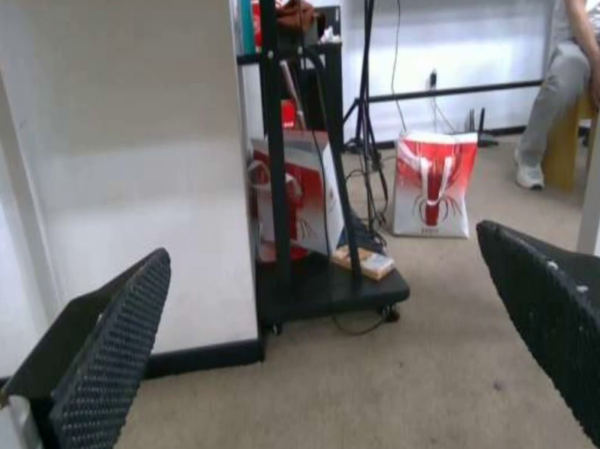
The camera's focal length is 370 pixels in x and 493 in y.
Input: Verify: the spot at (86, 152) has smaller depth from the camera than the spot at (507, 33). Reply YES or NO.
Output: YES
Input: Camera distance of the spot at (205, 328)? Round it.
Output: Somewhere near 88 centimetres.
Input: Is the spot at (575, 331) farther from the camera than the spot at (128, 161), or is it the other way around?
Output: The spot at (128, 161) is further.
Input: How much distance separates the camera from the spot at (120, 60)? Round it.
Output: About 72 centimetres from the camera.
